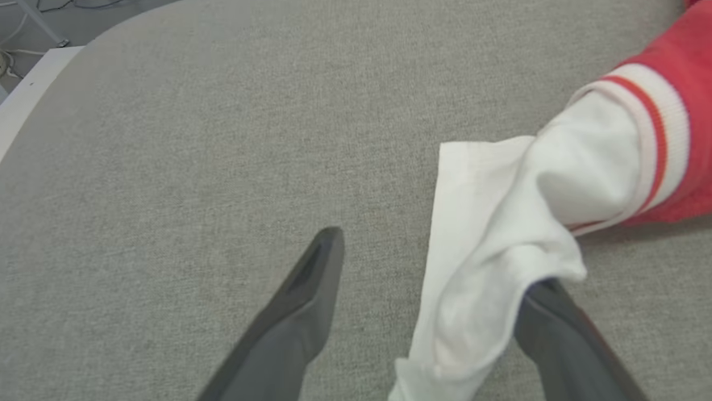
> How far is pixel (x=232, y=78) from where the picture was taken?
The camera is separated from pixel (x=232, y=78) by 10.1 in.
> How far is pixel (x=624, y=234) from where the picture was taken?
The camera is separated from pixel (x=624, y=234) by 5.7 in.
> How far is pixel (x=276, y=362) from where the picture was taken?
The camera is separated from pixel (x=276, y=362) by 2.8 in.
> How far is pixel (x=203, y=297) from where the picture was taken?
The camera is separated from pixel (x=203, y=297) by 6.9 in.
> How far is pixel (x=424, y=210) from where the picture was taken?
The camera is separated from pixel (x=424, y=210) by 6.7 in.
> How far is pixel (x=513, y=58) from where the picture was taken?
The camera is separated from pixel (x=513, y=58) by 8.3 in.
